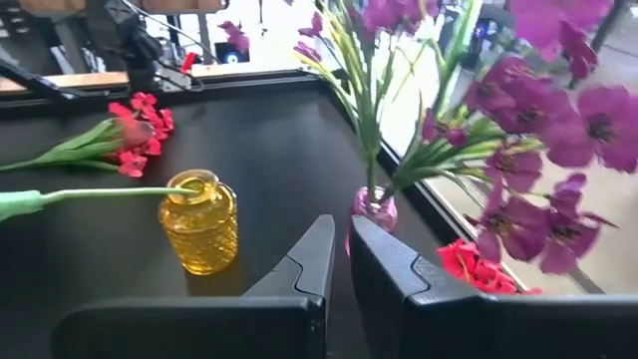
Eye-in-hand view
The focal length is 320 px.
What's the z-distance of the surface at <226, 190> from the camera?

326 millimetres

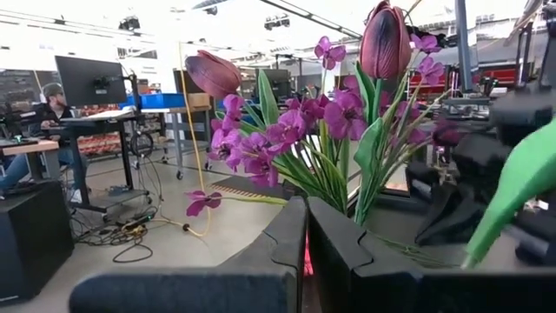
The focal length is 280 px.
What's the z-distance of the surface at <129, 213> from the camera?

2806 millimetres

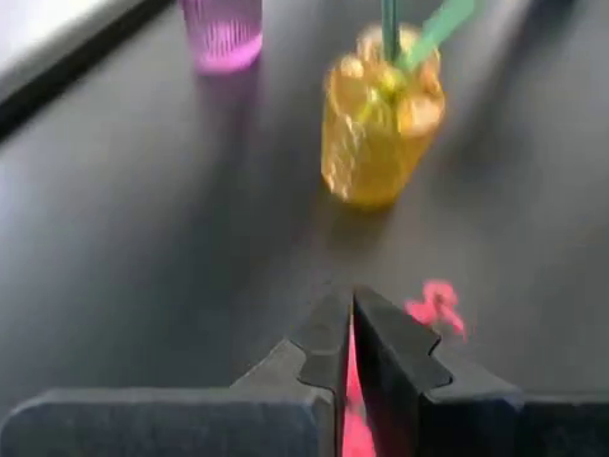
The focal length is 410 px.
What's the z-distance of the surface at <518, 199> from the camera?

299 millimetres

